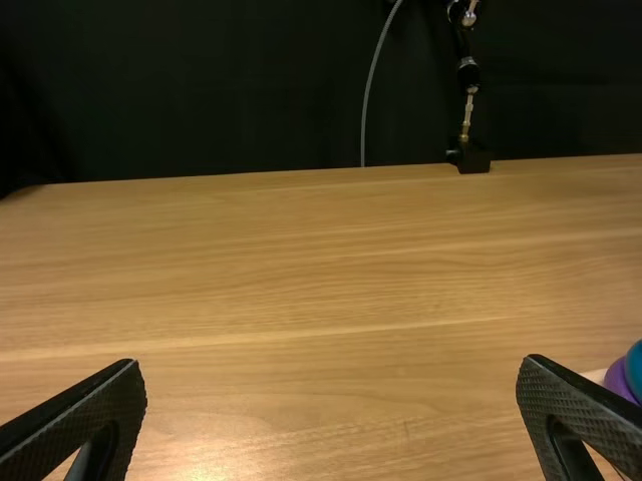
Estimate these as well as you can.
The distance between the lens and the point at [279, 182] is 569 millimetres.
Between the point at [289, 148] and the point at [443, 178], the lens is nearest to the point at [443, 178].
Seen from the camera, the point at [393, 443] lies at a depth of 231 millimetres.
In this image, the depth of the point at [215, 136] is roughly 664 millimetres.
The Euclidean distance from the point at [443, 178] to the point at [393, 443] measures 419 millimetres.
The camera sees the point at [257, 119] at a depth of 656 millimetres.
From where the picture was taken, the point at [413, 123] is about 674 millimetres away.
